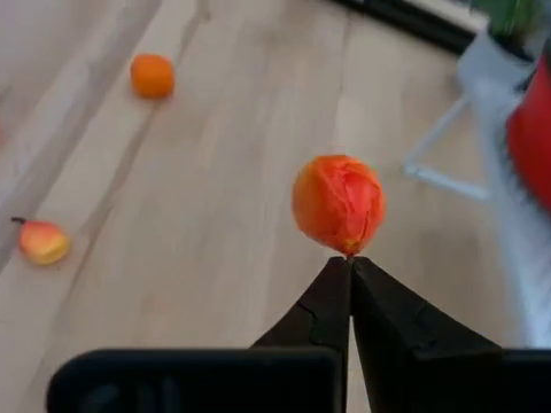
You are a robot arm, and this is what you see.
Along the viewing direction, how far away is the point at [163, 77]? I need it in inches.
The point at [163, 77] sits about 14.6 in away.
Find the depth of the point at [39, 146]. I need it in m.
0.326 m, roughly.
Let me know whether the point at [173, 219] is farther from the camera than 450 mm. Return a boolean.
False
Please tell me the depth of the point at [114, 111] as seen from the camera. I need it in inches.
14.3 in.
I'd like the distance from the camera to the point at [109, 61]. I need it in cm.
Roughly 39.2 cm from the viewpoint.
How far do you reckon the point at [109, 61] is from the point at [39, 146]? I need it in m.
Roughly 0.121 m in a straight line.
